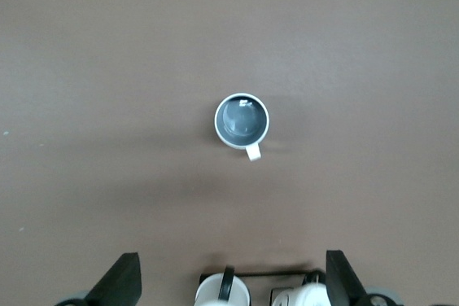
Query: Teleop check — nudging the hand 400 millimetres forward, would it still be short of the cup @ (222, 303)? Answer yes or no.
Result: No
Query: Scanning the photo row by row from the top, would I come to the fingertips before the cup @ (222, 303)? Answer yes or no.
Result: Yes
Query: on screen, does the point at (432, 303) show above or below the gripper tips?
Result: Below
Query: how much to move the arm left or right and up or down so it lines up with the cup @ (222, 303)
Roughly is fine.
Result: Left: 34 millimetres / down: 217 millimetres
